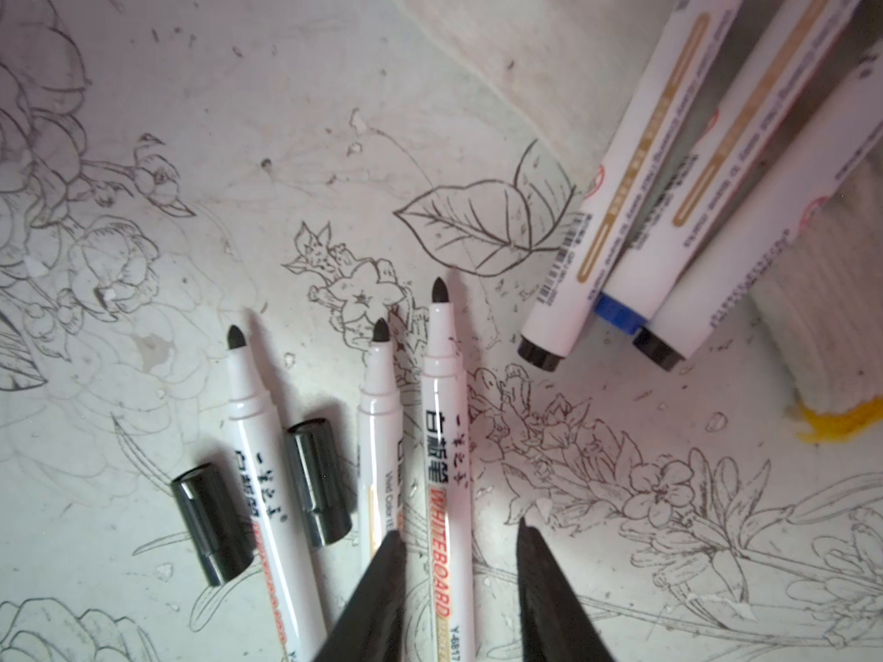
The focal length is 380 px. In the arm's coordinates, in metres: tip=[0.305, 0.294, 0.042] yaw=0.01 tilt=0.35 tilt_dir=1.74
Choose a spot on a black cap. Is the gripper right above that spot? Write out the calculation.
Black cap: pixel (205, 502)
Spot straight below the gripper: (466, 507)
Gap right in the picture: about -0.082 m
Gap up in the picture: about -0.001 m
Picture right, in the arm's axes = (cos(yaw), sin(yaw)) = (cos(0.01), sin(0.01)) = (1.000, 0.010)
Picture up, in the arm's axes = (-sin(yaw), cos(yaw)) = (-0.010, 1.000)
Move = gap right * picture right + gap up * picture up = -0.082 * (1.000, 0.010) + (-0.001) * (-0.010, 1.000) = (-0.082, -0.002) m
New position = tip + move = (0.305, 0.294) + (-0.082, -0.002) = (0.223, 0.292) m
Distance to move = sqrt((-0.082)^2 + (-0.002)^2) = 0.082 m
Lined up (within 0.02 m)? 0.082 >= 0.02, so no
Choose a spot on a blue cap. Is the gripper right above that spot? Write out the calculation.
Blue cap: pixel (612, 309)
Spot straight below the gripper: (466, 507)
Gap right in the picture: about 0.038 m
Gap up in the picture: about 0.057 m
Picture right, in the arm's axes = (cos(yaw), sin(yaw)) = (cos(0.01), sin(0.01)) = (1.000, 0.010)
Picture up, in the arm's axes = (-sin(yaw), cos(yaw)) = (-0.010, 1.000)
Move = gap right * picture right + gap up * picture up = 0.038 * (1.000, 0.010) + 0.057 * (-0.010, 1.000) = (0.037, 0.057) m
New position = tip + move = (0.305, 0.294) + (0.037, 0.057) = (0.342, 0.351) m
Distance to move = sqrt(0.037^2 + 0.057^2) = 0.068 m
Lined up (within 0.02 m)? 0.068 >= 0.02, so no
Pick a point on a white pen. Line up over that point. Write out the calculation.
White pen: pixel (254, 419)
Spot straight below the gripper: (466, 507)
Gap right in the picture: about -0.064 m
Gap up in the picture: about 0.025 m
Picture right, in the arm's axes = (cos(yaw), sin(yaw)) = (cos(0.01), sin(0.01)) = (1.000, 0.010)
Picture up, in the arm's axes = (-sin(yaw), cos(yaw)) = (-0.010, 1.000)
Move = gap right * picture right + gap up * picture up = -0.064 * (1.000, 0.010) + 0.025 * (-0.010, 1.000) = (-0.064, 0.024) m
New position = tip + move = (0.305, 0.294) + (-0.064, 0.024) = (0.241, 0.318) m
Distance to move = sqrt((-0.064)^2 + 0.024^2) = 0.068 m
Lined up before moving (within 0.02 m)? 0.068 >= 0.02, so no
